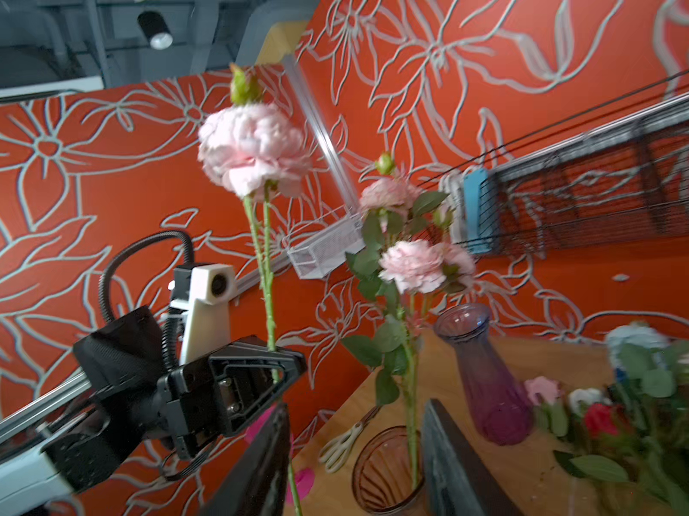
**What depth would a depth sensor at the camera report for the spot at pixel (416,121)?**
0.683m

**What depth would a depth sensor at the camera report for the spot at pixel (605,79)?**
0.414m

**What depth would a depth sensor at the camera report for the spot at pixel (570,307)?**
0.614m

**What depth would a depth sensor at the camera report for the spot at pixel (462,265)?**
0.348m

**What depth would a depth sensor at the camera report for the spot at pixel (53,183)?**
0.615m

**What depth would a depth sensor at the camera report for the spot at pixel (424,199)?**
0.387m

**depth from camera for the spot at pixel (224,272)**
0.281m

